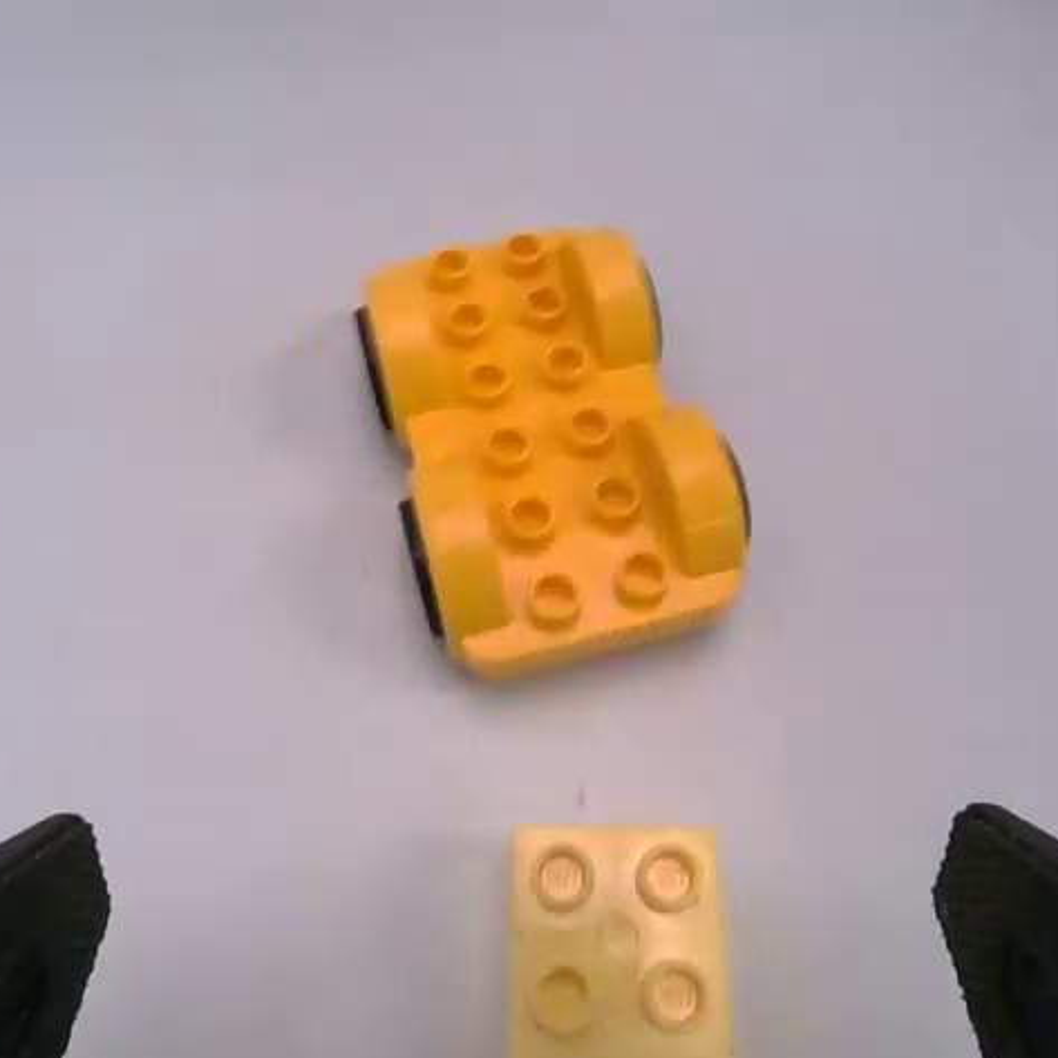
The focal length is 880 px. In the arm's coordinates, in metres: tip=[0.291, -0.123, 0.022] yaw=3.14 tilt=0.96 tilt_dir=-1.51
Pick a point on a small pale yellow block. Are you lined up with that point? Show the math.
Small pale yellow block: pixel (620, 949)
Spot straight below the gripper: (547, 904)
Offset right in the picture ≈ 0.011 m
Offset up in the picture ≈ -0.007 m
Picture right, in the arm's axes = (cos(yaw), sin(yaw)) = (cos(3.14), sin(3.14)) = (-1.000, 0.002)
Picture up, in the arm's axes = (-sin(yaw), cos(yaw)) = (-0.002, -1.000)
Move = offset right × picture right + offset up × picture up = 0.011 × (-1.000, 0.002) + (-0.007) × (-0.002, -1.000) = (-0.011, 0.007) m
Target = tip + move = (0.291, -0.123) + (-0.011, 0.007) = (0.280, -0.116) m
Length of the move = √((-0.011)² + 0.007²) = 0.013 m
Lined up (within 0.02 m)? 0.013 < 0.02, so yes
